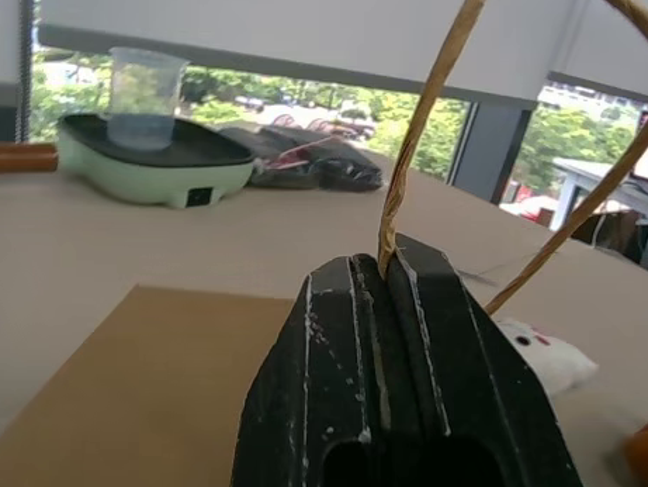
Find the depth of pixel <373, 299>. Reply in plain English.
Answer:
The camera is 7.7 cm from pixel <373, 299>.
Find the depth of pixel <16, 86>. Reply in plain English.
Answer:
The camera is 66.2 cm from pixel <16, 86>.
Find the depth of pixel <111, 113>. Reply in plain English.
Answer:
The camera is 55.1 cm from pixel <111, 113>.
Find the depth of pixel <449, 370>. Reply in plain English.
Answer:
The camera is 6.2 cm from pixel <449, 370>.
